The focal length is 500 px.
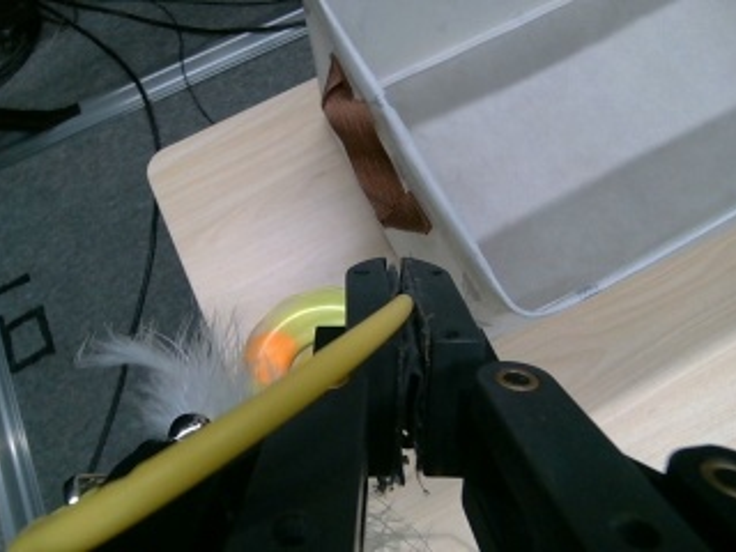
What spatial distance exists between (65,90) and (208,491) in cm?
153.2

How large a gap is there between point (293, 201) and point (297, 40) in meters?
0.976

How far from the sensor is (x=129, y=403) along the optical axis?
105.0 centimetres

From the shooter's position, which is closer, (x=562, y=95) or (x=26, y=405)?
(x=562, y=95)

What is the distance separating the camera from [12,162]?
48.04 inches

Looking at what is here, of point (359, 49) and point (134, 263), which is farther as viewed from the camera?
point (134, 263)

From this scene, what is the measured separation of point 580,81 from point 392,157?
0.304 m

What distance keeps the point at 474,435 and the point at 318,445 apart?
2.8 cm

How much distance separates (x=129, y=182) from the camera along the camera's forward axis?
119.2 cm

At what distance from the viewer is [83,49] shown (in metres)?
1.306

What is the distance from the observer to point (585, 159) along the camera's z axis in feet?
1.548

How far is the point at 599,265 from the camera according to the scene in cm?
44.5

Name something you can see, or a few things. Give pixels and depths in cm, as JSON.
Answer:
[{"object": "brown strap handle", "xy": [369, 155], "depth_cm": 30.8}, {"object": "thin yellow stalk", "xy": [323, 366], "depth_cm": 7.1}]

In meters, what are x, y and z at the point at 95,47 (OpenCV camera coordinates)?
(-0.733, -0.615, 1.306)

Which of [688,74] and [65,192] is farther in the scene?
[65,192]

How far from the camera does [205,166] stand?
0.492 m

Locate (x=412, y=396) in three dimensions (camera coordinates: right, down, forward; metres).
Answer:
(0.008, 0.021, 0.087)

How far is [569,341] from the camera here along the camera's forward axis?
1.425 ft
